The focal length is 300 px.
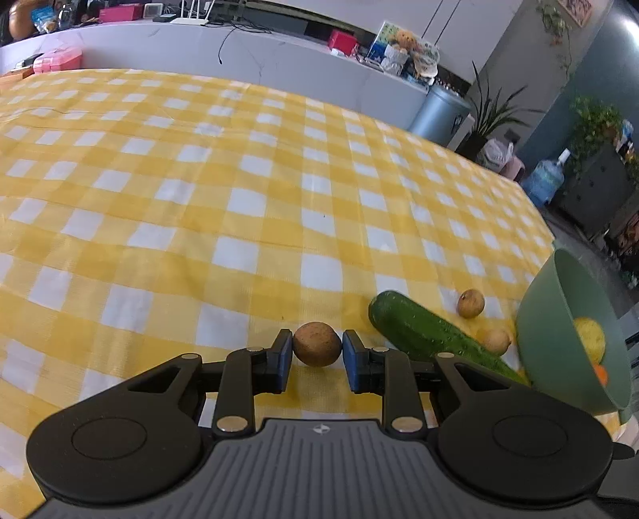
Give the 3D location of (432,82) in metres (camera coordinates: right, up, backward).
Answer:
(0.679, 1.119, -1.480)

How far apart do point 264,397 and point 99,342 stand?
100mm

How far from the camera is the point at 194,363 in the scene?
0.293 feet

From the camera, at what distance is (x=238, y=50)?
46.65 inches

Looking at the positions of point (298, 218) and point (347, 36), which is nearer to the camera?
point (298, 218)

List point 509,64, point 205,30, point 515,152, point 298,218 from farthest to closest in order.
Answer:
point 515,152 → point 509,64 → point 205,30 → point 298,218

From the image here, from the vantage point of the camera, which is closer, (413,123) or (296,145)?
(296,145)

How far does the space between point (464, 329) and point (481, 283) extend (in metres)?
0.080

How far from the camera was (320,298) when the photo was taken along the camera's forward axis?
0.204m

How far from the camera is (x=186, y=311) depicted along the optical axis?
162 millimetres

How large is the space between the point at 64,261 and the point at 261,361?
0.160m

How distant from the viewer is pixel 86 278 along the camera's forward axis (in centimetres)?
14.7

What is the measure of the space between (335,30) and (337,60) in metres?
0.307

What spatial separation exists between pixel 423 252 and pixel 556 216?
111.47 inches

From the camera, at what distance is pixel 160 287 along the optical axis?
165 millimetres

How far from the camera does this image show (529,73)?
142.5cm

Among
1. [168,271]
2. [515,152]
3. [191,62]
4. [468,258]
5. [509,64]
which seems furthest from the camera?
[515,152]

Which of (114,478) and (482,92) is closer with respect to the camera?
(114,478)

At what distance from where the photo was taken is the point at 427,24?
1277 millimetres

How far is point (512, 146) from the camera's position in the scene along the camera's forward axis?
1732 millimetres

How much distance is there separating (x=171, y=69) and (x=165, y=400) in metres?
1.732

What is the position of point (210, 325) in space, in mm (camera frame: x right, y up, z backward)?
(-64, -35, -163)

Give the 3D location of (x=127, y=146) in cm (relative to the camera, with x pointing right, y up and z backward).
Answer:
(-19.0, 11.8, -23.1)
